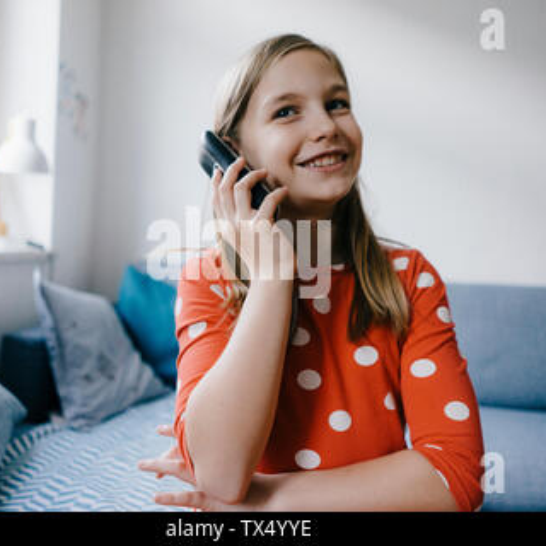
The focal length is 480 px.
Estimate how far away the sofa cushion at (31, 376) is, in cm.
160.4
